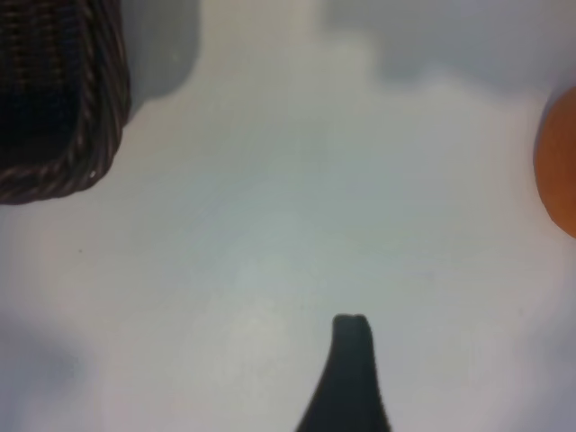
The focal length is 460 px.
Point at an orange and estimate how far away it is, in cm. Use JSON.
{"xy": [560, 171], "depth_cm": 21.0}
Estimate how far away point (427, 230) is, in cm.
22.6
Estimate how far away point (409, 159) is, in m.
0.23
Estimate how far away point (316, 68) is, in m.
0.23
